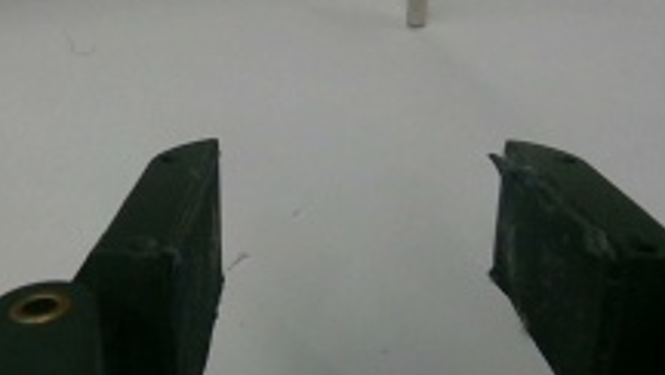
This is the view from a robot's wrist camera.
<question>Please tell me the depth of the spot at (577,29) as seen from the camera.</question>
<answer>20.2 centimetres</answer>
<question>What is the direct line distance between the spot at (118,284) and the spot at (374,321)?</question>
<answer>9.1 centimetres</answer>
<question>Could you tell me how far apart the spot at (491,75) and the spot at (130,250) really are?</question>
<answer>14.5 centimetres</answer>
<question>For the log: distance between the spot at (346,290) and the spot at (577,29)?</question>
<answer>10.9 centimetres</answer>
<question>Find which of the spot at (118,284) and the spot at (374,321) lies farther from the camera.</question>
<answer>The spot at (374,321)</answer>
